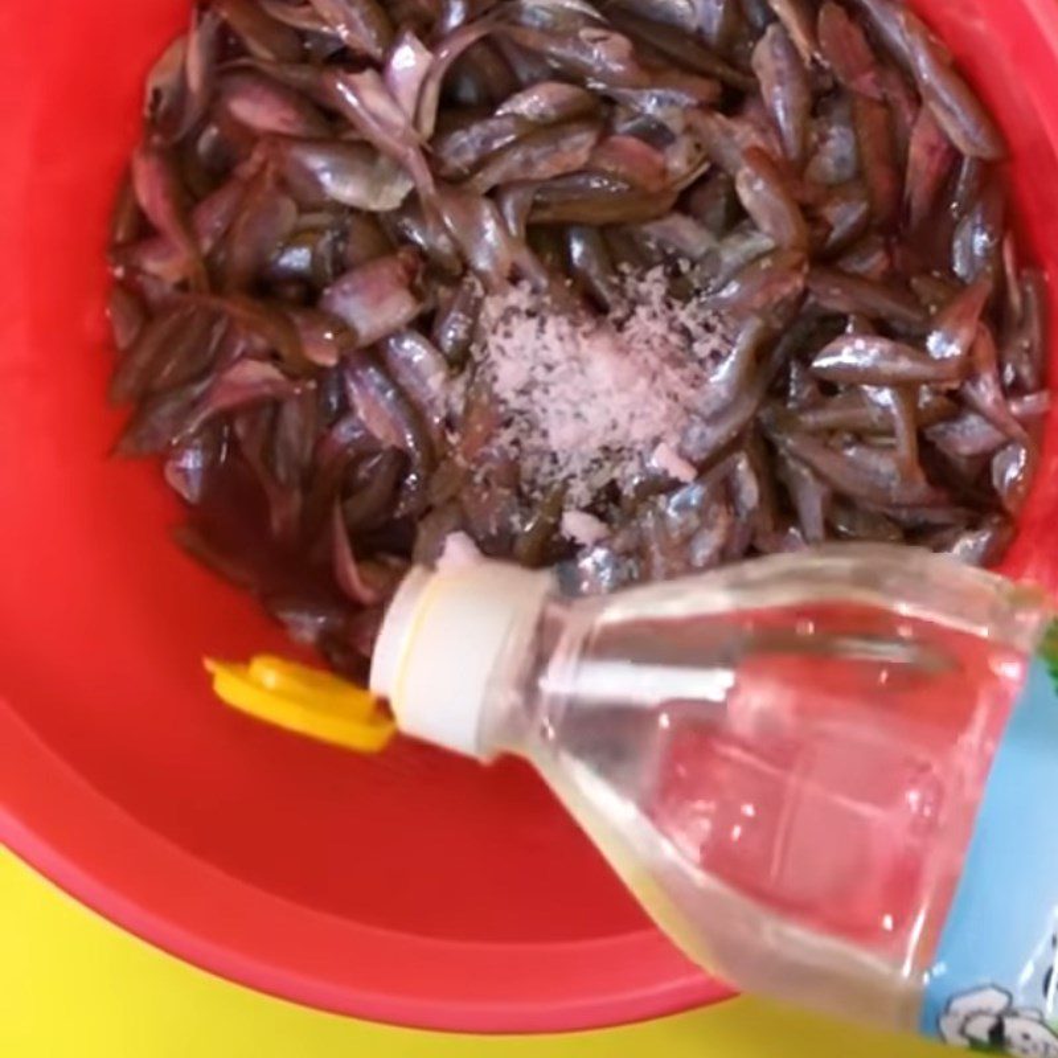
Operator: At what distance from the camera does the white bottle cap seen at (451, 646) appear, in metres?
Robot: roughly 0.434 m
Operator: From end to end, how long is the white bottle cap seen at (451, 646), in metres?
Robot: roughly 0.031 m
